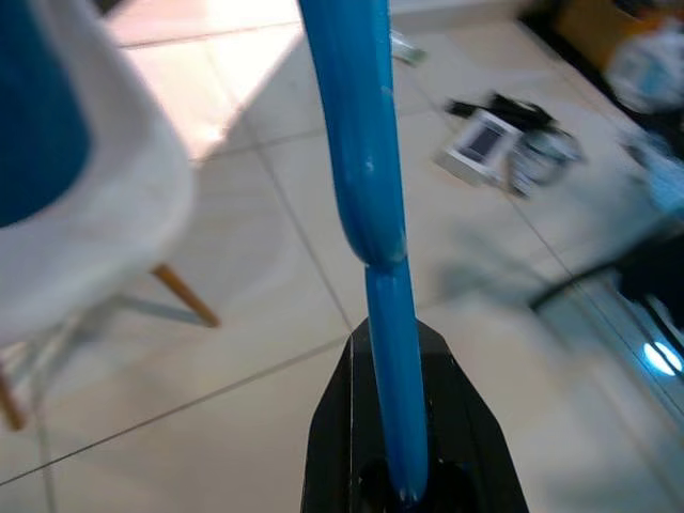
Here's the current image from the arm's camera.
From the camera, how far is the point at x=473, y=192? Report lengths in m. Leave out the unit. 1.093
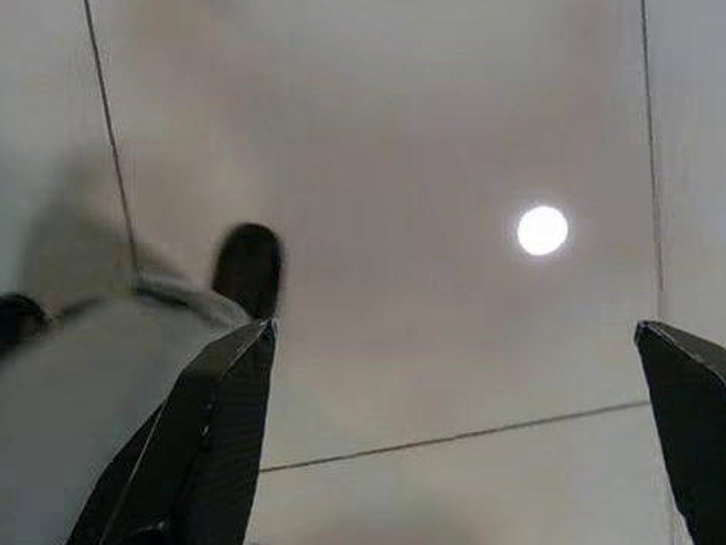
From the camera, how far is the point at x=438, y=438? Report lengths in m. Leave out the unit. 0.717
